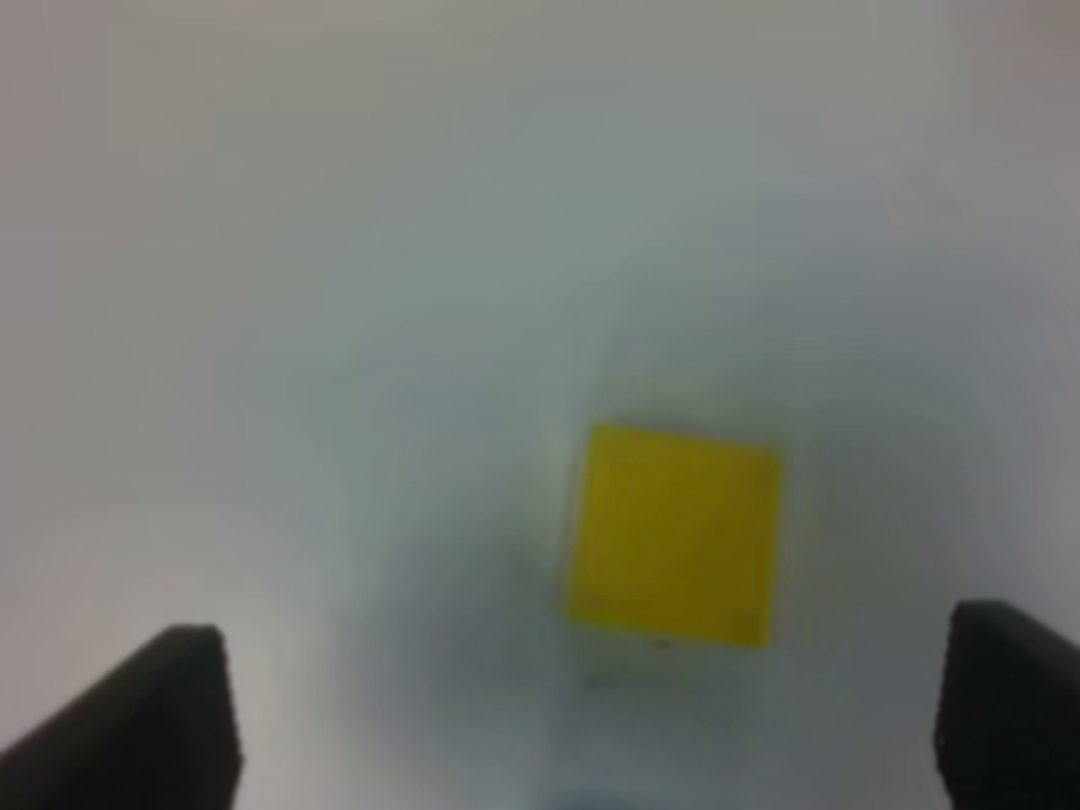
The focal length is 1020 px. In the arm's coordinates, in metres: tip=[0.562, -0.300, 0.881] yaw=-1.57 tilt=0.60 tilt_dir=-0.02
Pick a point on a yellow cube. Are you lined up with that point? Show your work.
Yellow cube: at (675, 534)
Spot straight below the gripper: (526, 643)
Offset right in the picture: about 0.028 m
Offset up in the picture: about 0.021 m
Picture right, in the arm's axes = (cos(yaw), sin(yaw)) = (cos(-1.57), sin(-1.57)) = (0.001, -1.000)
Picture up, in the arm's axes = (-sin(yaw), cos(yaw)) = (1.000, 0.001)
Move = offset right * picture right + offset up * picture up = 0.028 * (0.001, -1.000) + 0.021 * (1.000, 0.001) = (0.021, -0.028) m
Target = tip + move = (0.562, -0.300) + (0.021, -0.028) = (0.583, -0.328) m
Length of the move = sqrt(0.021^2 + (-0.028)^2) = 0.035 m
Lined up (within 0.02 m)? 0.035 >= 0.02, so no
